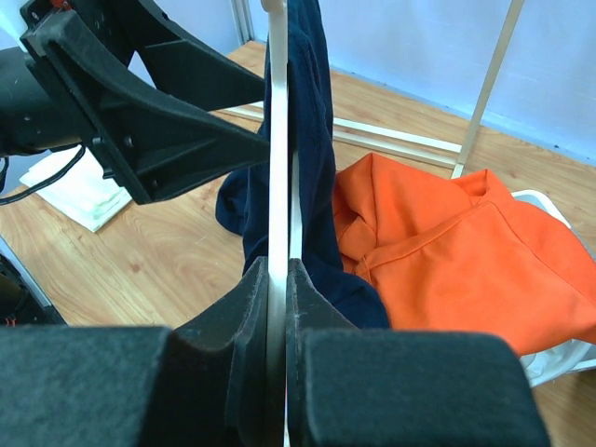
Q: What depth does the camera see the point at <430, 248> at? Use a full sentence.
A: The z-distance from the camera to the point at <430, 248> is 31.7 cm.
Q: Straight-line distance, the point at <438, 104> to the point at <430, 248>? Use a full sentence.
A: The 3D distance between the point at <438, 104> and the point at <430, 248> comes to 51.1 cm.
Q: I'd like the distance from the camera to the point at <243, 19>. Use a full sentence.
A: From where the picture was taken, the point at <243, 19> is about 93.2 cm away.
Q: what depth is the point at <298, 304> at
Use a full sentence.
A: The camera is separated from the point at <298, 304> by 9.5 cm.
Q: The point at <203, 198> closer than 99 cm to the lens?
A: Yes
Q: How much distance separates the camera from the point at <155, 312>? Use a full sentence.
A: Relative to the camera, the point at <155, 312> sits at a depth of 49.9 cm.
